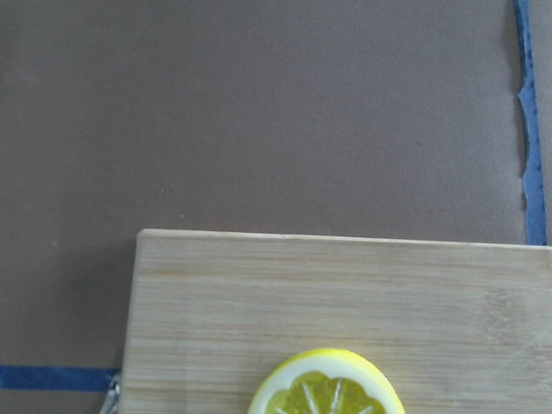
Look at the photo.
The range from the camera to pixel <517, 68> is 20.8 cm.
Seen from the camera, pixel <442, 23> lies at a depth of 21.1 cm.
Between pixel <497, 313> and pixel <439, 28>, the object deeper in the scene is pixel <439, 28>.
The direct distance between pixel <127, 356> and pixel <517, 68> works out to 23.3 cm.
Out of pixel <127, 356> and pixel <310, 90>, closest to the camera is pixel <127, 356>.
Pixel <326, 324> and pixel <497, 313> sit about 7.1 cm from each other.
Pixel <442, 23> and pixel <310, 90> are 8.0 cm apart.
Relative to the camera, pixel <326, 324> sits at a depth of 16.2 cm.
